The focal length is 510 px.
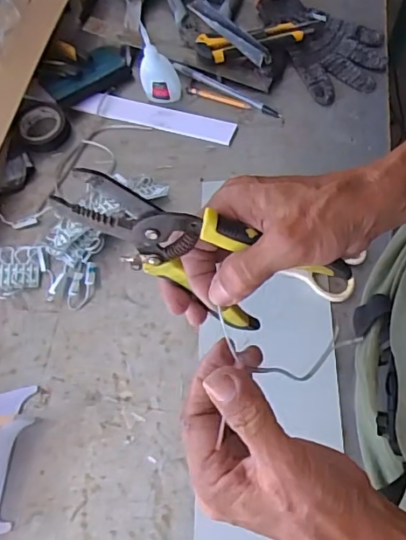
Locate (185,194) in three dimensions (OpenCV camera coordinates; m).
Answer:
(-0.014, -0.093, 0.613)

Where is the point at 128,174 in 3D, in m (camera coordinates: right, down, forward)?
(-0.080, -0.117, 0.626)

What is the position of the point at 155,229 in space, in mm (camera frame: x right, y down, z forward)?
(-23, -25, 299)

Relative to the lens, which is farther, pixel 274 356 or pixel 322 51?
pixel 322 51

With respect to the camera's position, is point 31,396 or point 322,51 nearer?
point 31,396

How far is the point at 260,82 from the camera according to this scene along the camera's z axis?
0.634 metres

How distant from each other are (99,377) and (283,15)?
0.507m

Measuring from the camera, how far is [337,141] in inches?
23.41

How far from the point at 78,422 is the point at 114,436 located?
3.8cm

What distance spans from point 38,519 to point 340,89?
22.17 inches

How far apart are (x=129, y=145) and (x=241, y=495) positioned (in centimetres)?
46.0

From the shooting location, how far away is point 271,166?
606 millimetres

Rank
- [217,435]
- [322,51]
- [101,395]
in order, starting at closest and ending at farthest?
[217,435], [101,395], [322,51]

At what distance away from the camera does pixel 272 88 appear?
2.082 ft

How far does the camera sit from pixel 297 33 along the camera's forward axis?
0.631 meters

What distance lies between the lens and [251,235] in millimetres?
297

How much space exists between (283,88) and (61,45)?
28.6 centimetres

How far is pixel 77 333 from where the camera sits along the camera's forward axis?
0.576 metres

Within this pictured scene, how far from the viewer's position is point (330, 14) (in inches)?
25.93

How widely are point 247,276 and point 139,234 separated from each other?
0.222ft

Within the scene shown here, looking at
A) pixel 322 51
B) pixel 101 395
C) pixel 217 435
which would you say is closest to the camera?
pixel 217 435

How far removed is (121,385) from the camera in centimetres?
54.7

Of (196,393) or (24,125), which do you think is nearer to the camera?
(196,393)
